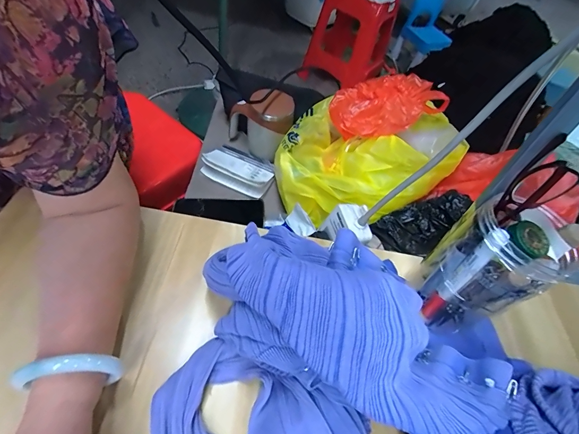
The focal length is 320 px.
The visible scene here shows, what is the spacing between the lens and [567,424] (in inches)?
10.02

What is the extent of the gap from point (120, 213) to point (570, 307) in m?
0.577

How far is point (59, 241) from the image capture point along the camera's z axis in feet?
0.965

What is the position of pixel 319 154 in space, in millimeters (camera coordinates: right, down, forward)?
(61, -126, 633)

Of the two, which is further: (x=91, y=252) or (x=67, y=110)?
(x=91, y=252)

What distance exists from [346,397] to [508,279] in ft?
0.568

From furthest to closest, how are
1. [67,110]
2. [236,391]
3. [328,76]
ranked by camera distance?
[328,76] > [236,391] > [67,110]

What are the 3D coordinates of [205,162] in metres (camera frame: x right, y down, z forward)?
(-0.167, -0.109, 0.640)

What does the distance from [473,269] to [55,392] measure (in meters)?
0.339

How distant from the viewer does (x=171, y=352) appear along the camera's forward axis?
1.019ft

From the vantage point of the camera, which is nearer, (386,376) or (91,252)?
(386,376)

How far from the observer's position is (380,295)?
23.9cm

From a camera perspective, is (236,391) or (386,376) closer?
(386,376)

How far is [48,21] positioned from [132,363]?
26.7cm

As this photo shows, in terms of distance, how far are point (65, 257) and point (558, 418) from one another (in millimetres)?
433

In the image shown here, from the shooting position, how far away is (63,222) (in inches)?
11.77

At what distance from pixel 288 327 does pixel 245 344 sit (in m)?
0.052

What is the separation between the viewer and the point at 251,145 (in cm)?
71.0

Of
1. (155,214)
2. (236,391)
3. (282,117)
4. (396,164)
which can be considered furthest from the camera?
(282,117)

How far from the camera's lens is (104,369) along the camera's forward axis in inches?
9.56

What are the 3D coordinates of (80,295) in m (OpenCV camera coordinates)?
(-0.170, 0.064, 0.267)

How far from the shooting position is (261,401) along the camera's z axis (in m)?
0.265

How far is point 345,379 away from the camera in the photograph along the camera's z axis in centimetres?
21.7
